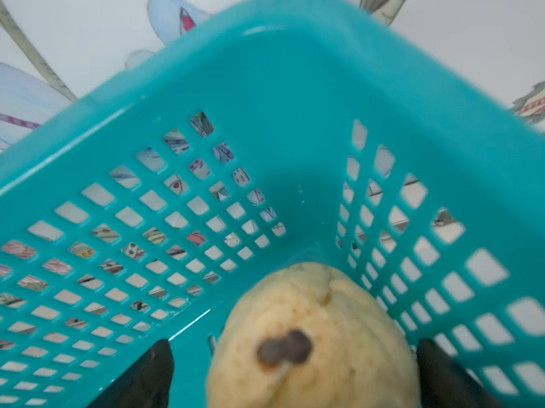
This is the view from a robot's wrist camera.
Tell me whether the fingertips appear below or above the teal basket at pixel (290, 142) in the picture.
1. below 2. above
1
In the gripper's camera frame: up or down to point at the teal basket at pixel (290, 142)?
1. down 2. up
2
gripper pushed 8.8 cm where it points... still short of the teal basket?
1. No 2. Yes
1
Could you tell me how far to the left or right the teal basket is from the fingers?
Left 0.2 cm.
